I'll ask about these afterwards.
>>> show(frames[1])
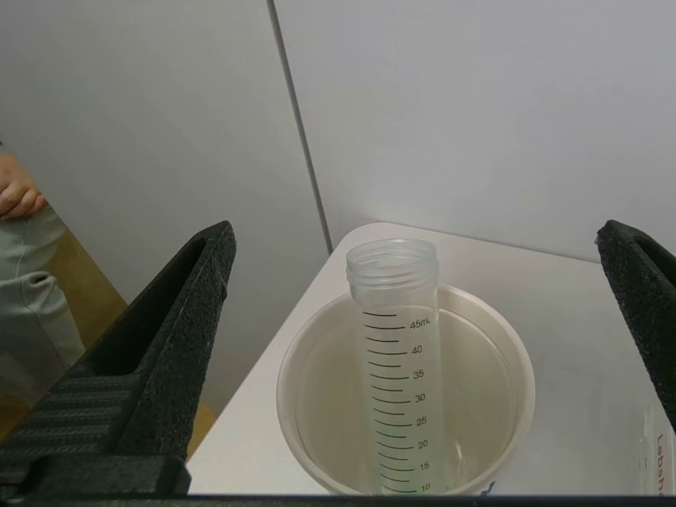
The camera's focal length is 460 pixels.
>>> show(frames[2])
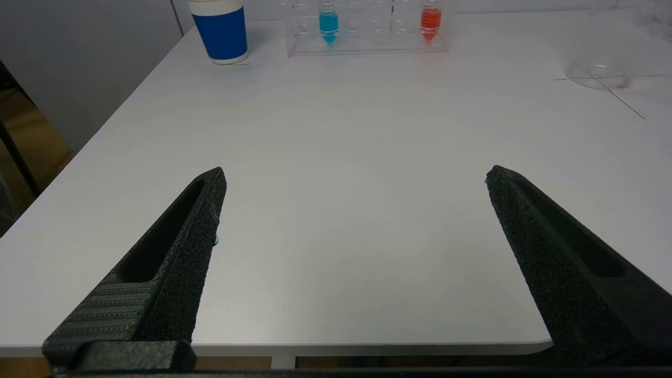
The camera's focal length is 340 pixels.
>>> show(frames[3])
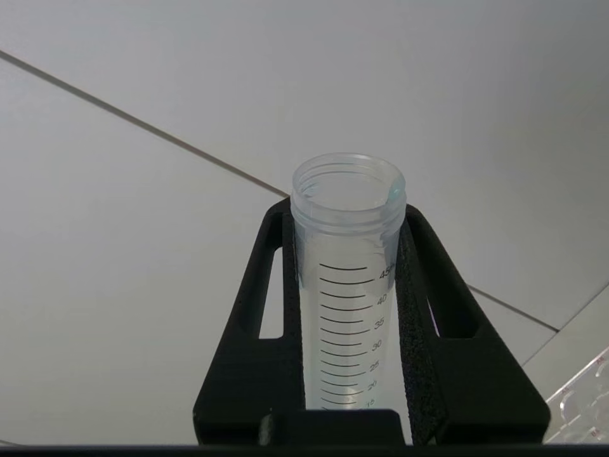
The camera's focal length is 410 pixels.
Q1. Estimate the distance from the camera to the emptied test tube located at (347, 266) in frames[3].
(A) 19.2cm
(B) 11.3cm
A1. B

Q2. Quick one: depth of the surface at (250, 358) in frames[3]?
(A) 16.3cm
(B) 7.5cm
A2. B

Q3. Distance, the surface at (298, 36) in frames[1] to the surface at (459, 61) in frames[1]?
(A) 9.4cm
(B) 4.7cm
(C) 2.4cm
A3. A

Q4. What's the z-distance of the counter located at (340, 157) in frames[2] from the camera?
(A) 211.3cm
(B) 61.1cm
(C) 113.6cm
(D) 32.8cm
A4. D

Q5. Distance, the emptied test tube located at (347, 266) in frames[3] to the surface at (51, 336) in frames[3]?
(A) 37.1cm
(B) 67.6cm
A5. A

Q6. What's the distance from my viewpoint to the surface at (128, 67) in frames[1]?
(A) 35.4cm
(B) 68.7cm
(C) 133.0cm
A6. A

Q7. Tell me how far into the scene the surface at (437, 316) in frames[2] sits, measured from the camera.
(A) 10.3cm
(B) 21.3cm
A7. B

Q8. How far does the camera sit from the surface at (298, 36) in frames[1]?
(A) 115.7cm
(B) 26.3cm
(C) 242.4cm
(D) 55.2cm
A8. B

